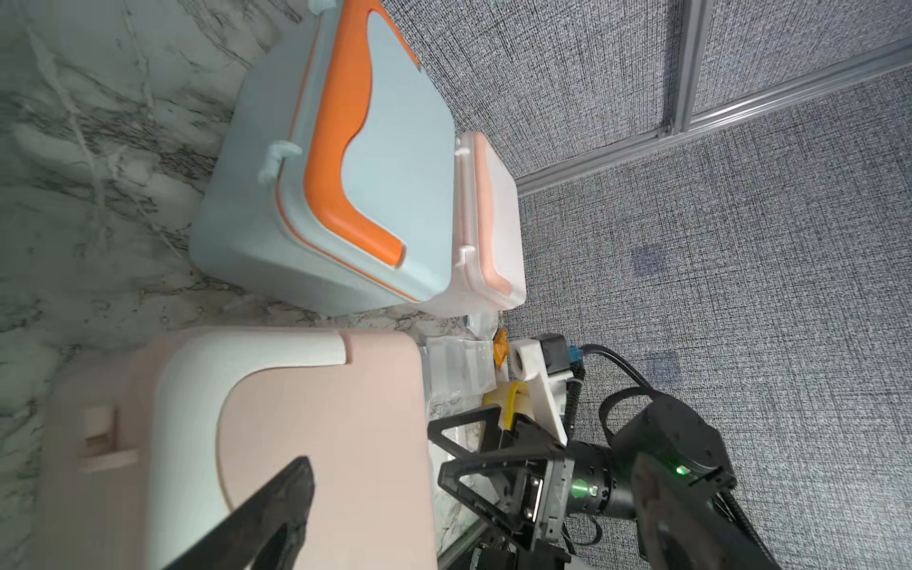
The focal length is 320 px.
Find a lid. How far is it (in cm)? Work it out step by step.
Location: (492, 232)
Edges: (485, 137), (497, 305)
Apparent span = sqrt((497 - 485)^2 + (305 - 137)^2) = 168 px
Physical span: about 21.6 cm
Depth = focal length * physical span / apparent span = 320 * 21.6 / 168 = 41.1 cm
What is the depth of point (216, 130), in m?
0.277
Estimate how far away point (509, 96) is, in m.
0.652
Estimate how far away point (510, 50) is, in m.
0.561
